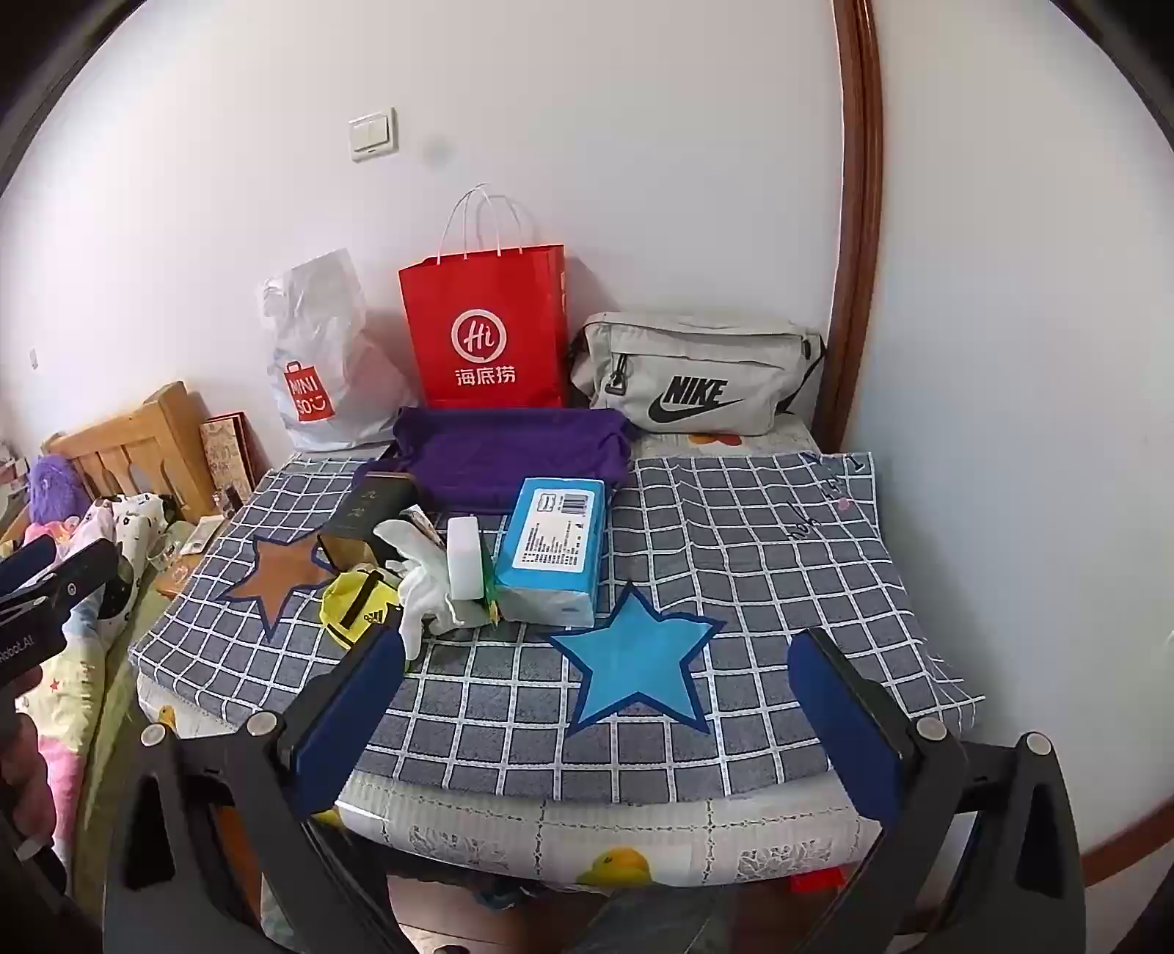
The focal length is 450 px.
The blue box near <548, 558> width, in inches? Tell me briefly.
The real-world width of the blue box near <548, 558> is close to 3.7 inches.
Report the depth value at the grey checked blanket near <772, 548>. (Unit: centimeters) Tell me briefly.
The grey checked blanket near <772, 548> lies at roughly 48.4 centimeters from the camera.
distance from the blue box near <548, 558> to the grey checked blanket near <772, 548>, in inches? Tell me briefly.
The blue box near <548, 558> and the grey checked blanket near <772, 548> are 10.0 inches apart.
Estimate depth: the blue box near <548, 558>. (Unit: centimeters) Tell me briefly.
Along the camera's viewing axis, the blue box near <548, 558> is 40.8 centimeters out.
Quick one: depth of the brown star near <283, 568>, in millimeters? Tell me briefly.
The brown star near <283, 568> has a depth from the camera of 465 millimeters.
